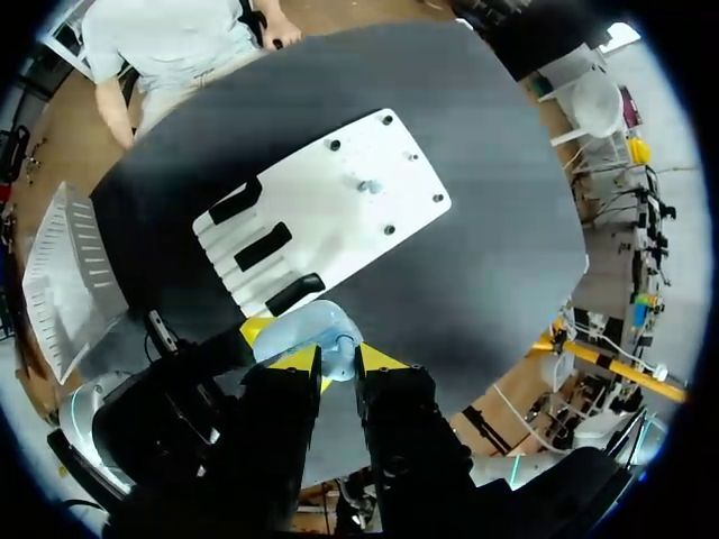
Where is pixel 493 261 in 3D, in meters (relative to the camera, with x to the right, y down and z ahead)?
(0.225, -0.001, 0.315)

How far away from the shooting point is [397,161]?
0.905 feet

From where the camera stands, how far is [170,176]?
24.1 centimetres

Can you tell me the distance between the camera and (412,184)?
0.921 feet

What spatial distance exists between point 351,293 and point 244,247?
0.451 feet

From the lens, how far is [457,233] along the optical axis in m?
0.30

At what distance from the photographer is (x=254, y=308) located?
10.34 inches

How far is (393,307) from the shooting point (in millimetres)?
294

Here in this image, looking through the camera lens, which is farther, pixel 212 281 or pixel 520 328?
pixel 520 328

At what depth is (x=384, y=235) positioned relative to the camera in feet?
0.92

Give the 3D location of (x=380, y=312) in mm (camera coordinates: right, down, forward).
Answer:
(42, 64, 292)

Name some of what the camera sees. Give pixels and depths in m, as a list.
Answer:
- case (306, 330): 0.106 m

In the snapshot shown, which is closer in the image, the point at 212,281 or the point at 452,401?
the point at 212,281

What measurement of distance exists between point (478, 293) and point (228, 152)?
0.40m

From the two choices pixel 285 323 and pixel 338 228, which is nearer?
pixel 285 323

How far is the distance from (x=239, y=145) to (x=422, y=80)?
0.960ft

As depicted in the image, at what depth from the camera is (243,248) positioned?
0.840 feet

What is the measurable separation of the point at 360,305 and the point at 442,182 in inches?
7.80
